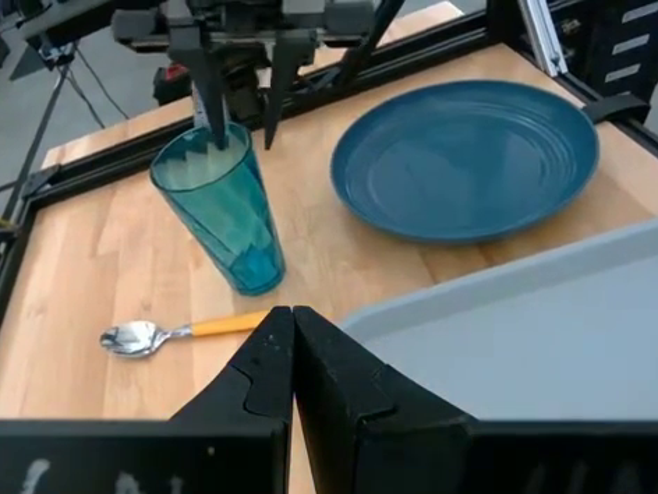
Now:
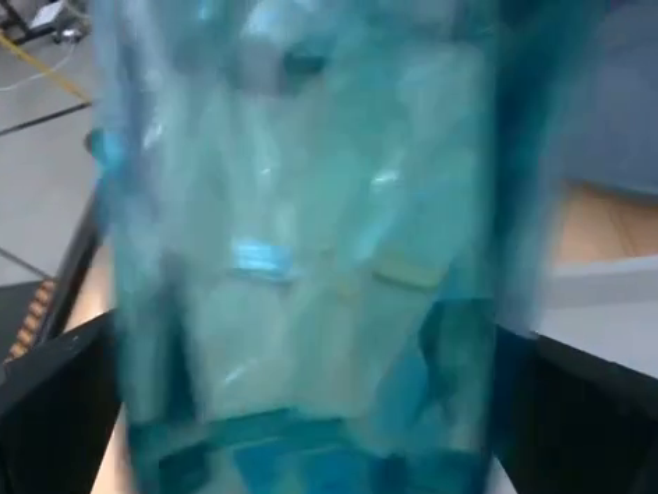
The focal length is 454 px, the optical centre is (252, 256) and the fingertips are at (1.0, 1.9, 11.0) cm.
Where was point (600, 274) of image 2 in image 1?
[416, 301]
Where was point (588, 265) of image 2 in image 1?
[408, 296]
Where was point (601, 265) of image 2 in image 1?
[416, 295]
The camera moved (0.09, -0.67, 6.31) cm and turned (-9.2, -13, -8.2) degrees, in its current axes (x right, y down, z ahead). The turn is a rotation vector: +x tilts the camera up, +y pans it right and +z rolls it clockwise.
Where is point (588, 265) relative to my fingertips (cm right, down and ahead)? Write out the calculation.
Same point in image 1: (408, 296)
Lens distortion: too large to triangulate
Depth by eye ≈ 27.9 cm
Right of the camera ≈ 21.0 cm
Down from the camera ≈ 0.6 cm
From the fingertips = (right, down, depth) − fingertips = (21.0, 0.6, 27.9) − (1.0, 1.9, 11.0) = (20.0, -1.3, 16.9) cm
If I closed now, would that point be between the fingertips? no
